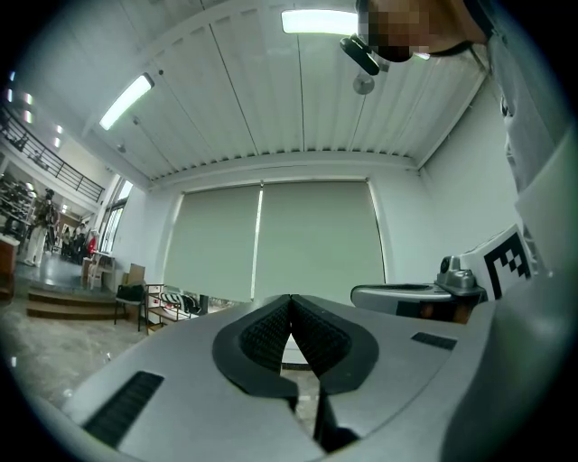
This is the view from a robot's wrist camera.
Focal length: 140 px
Roughly how far is the spot at (x=295, y=214) from the spot at (x=330, y=155) in the actual scene?
[A] 2.03 meters
[B] 1.12 meters
B
Could you check which is nearer to the camera, the spot at (x=237, y=212) or the spot at (x=337, y=121)?
[A] the spot at (x=337, y=121)
[B] the spot at (x=237, y=212)
A
depth from camera for the spot at (x=330, y=167)
[A] 2.09 meters
[B] 4.38 meters
[C] 9.18 meters
[D] 1.00 meters
A
What's the depth to the spot at (x=295, y=214)?
[A] 2.07 meters
[B] 1.36 meters
[C] 0.89 meters
A
distance from camera to the spot at (x=219, y=178)?
[A] 2.27 meters
[B] 3.54 meters
A
Report the depth value at the spot at (x=198, y=150).
[A] 1.09 meters
[B] 5.70 meters
[C] 3.28 meters
[D] 1.89 meters
D
